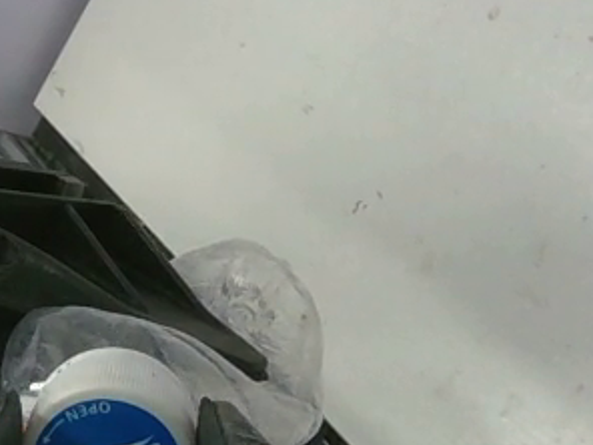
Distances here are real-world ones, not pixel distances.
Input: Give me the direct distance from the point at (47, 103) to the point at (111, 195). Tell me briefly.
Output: roughly 5.5 in
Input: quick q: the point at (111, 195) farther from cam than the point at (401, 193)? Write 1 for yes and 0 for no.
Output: 1
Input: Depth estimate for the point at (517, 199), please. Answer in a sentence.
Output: The camera is 19.3 in from the point at (517, 199).
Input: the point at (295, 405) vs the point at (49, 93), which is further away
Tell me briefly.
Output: Probably the point at (49, 93).
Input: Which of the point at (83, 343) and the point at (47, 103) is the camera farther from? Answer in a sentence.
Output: The point at (47, 103) lies farther out.
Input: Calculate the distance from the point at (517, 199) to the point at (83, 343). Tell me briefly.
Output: Just about 12.9 in.
